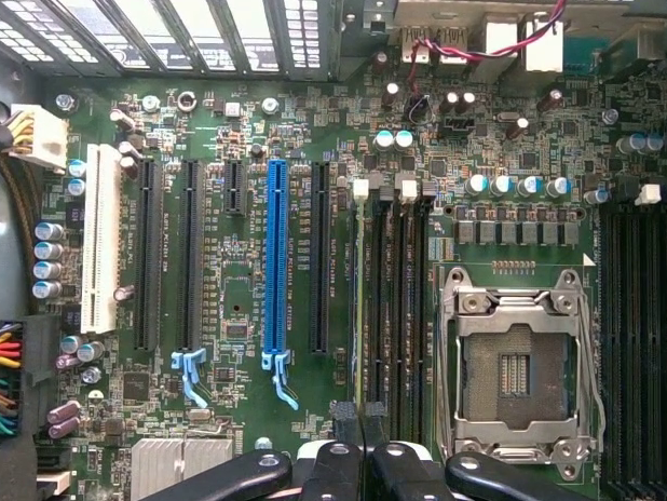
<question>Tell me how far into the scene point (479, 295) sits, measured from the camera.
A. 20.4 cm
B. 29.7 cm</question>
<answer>A. 20.4 cm</answer>
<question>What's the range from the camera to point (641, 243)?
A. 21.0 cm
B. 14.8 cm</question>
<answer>A. 21.0 cm</answer>
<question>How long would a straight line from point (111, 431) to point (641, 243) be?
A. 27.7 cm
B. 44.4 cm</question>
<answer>A. 27.7 cm</answer>
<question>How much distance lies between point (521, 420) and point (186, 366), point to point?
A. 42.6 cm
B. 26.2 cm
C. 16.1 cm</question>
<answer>C. 16.1 cm</answer>
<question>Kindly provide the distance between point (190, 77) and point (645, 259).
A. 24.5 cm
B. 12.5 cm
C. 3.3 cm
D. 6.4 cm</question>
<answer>A. 24.5 cm</answer>
